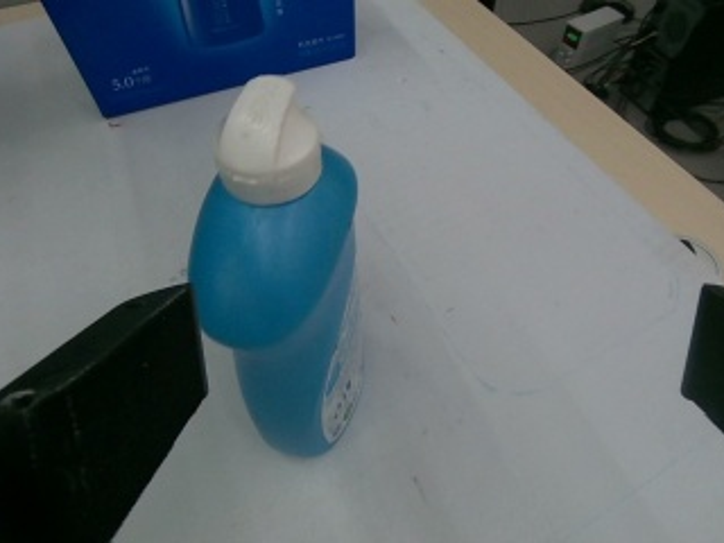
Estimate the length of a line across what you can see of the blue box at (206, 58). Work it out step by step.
Real span: about 23.2 cm
Edge pixels: (73, 58), (340, 58)
Apparent span = 340 - 73 = 267 px
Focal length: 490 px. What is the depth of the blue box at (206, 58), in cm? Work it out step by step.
Depth = focal length * real span / apparent span = 490 * 23.2 / 267 = 42.6 cm
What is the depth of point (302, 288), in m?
0.157
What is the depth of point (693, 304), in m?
0.341
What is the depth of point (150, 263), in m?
0.348
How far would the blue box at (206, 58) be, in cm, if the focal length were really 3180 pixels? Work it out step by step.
Depth = focal length * real span / apparent span = 3180 * 23.2 / 267 = 276.3 cm
